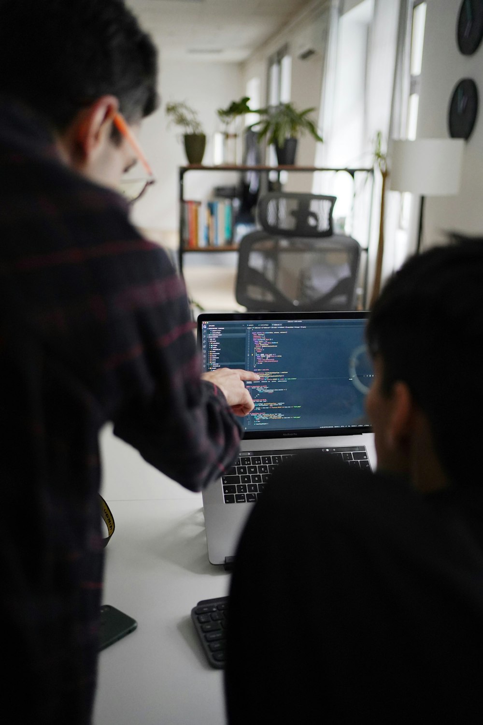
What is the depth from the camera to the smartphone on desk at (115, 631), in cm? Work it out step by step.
Opposite edges: (102, 605), (102, 651)
Physical span across the view ~ 6.7 cm
Span in pixels = 651 - 605 = 46 px
Focal length ~ 630 px
Depth = focal length * physical span / span in pixels = 630 * 6.7 / 46 = 91.8 cm
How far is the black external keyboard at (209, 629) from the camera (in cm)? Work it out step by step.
Opposite edges: (218, 597), (214, 669)
Physical span across the view ~ 10.4 cm
Span in pixels = sqrt((218 - 214)**2 + (669 - 597)**2) = 72 px
Depth = focal length * physical span / span in pixels = 630 * 10.4 / 72 = 91.0 cm
